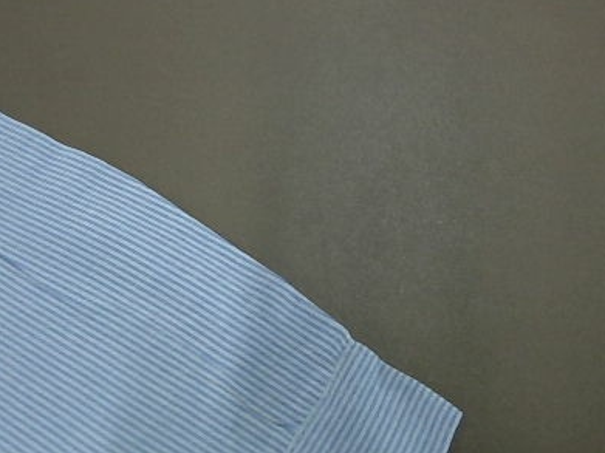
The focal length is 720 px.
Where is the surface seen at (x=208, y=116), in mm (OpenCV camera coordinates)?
(-38, -44, 289)

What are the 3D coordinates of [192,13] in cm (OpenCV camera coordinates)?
(-4.7, -9.1, 31.3)

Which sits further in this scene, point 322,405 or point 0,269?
point 0,269

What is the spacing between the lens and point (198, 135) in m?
0.285

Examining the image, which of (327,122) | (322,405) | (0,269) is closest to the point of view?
(322,405)

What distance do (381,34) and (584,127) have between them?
0.089m

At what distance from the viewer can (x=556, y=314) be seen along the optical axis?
0.801 ft

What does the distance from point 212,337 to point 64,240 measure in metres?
0.069

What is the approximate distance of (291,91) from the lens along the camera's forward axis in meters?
0.292

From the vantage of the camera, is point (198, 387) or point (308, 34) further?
point (308, 34)

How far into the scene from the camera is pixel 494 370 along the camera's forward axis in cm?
23.6

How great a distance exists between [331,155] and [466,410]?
0.108 meters

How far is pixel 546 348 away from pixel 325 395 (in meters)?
0.076

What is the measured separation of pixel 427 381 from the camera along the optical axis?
235mm

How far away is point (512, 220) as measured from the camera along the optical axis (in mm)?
262

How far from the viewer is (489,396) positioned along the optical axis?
9.13 inches

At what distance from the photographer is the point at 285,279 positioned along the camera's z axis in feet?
0.837

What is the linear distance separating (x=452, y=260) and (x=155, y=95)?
5.37 inches

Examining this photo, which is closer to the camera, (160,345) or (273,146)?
(160,345)

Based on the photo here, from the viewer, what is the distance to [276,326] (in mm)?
245

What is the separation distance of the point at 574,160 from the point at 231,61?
141mm

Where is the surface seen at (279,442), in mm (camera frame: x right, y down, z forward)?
(-8, 70, 228)

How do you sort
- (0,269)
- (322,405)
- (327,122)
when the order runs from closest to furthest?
(322,405), (0,269), (327,122)
